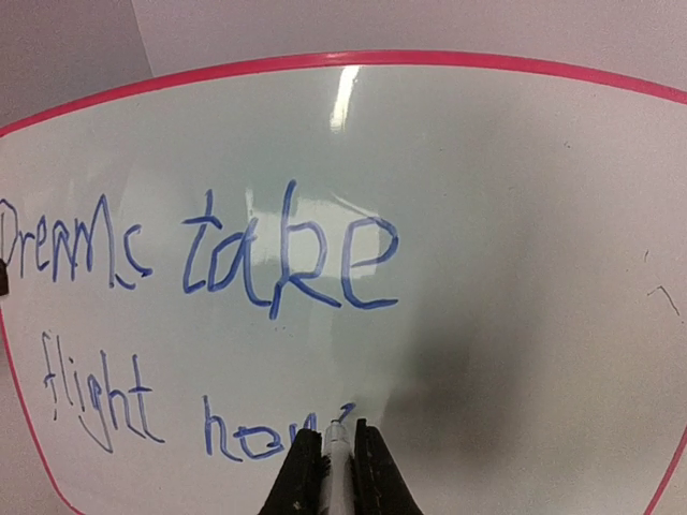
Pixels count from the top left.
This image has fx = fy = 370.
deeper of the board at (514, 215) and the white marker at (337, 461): The board.
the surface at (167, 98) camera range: 5.3 in.
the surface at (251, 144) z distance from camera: 5.1 in.
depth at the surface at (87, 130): 5.7 in.
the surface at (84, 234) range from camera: 6.0 in.
